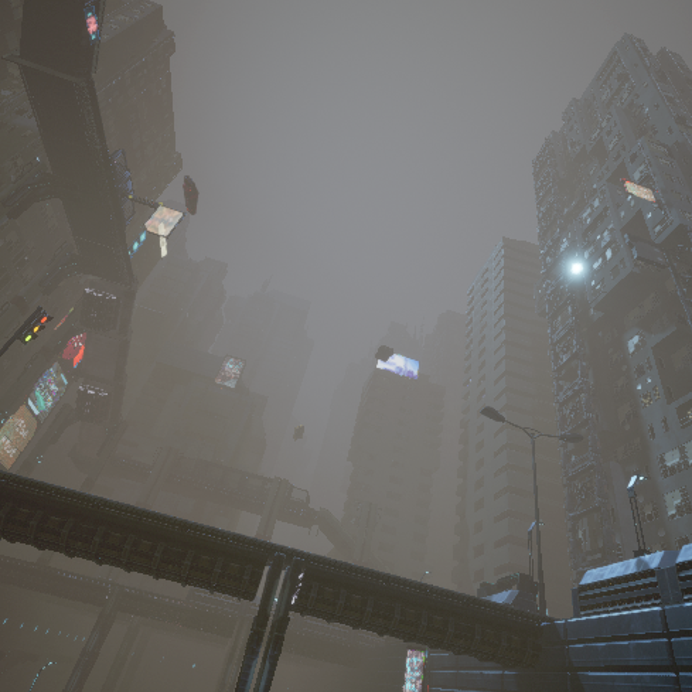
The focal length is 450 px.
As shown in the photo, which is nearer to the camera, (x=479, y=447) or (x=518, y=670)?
(x=518, y=670)

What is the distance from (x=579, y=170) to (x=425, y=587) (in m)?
62.0

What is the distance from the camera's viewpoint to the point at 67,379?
72681 mm

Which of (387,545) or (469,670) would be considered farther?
(387,545)

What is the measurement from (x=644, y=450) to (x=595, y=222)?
86.6ft

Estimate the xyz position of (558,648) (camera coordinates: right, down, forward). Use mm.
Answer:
(9793, 13697, 21485)

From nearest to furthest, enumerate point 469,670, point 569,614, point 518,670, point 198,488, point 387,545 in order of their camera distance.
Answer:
point 518,670 → point 469,670 → point 569,614 → point 198,488 → point 387,545

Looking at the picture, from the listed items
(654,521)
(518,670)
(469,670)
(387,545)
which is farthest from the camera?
(387,545)

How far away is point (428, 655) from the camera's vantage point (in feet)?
115

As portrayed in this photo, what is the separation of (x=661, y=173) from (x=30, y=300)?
63554 millimetres

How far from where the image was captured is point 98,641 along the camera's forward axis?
48.1m

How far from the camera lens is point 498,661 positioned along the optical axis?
76.6ft

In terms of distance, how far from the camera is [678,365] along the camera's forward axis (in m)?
38.2

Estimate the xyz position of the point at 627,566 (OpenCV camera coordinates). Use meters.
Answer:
(12.12, 9.33, 19.61)

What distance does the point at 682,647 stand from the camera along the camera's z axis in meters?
15.5

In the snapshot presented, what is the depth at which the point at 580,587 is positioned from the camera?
71.4 ft

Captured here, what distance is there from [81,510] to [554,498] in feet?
188

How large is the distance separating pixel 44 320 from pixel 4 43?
103 feet

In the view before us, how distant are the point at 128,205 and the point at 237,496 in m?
48.1

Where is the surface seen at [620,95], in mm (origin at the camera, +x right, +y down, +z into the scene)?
(37569, -34347, 56837)

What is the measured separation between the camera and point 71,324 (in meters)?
56.8

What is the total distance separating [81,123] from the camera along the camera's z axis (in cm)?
3658
